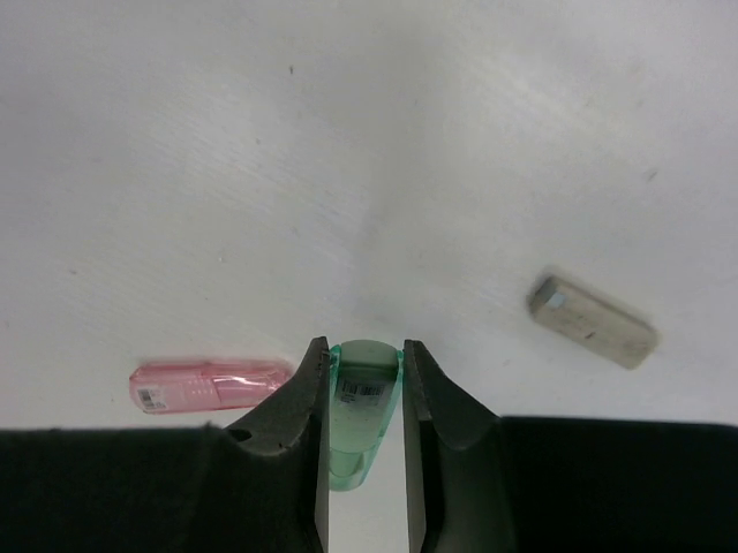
What's the distance to the translucent green plastic marker at pixel (362,406) from the camera position?
A. 15.1 cm B. 7.3 cm
Answer: A. 15.1 cm
how far apart the small grey block at pixel (593,320) and the translucent green plastic marker at pixel (362,406)
A. 34.8 cm B. 11.0 cm C. 19.5 cm
Answer: B. 11.0 cm
How far off is the point at (279,409) from the pink plastic marker at pixel (209,385)?
A. 25.0 cm B. 15.7 cm C. 9.9 cm
Answer: B. 15.7 cm
Given 45 cm, is the pink plastic marker at pixel (209,385) nearer the camera than that?
A. Yes B. No
Answer: A. Yes
The small grey block at pixel (593,320) is how far from the camera?
A. 10.3 cm B. 36.3 cm C. 19.4 cm D. 68.0 cm
Answer: C. 19.4 cm
Distance between the point at (299,355) and the point at (580,130) please
A. 8.6 cm B. 4.7 cm C. 2.5 cm D. 16.0 cm
Answer: D. 16.0 cm
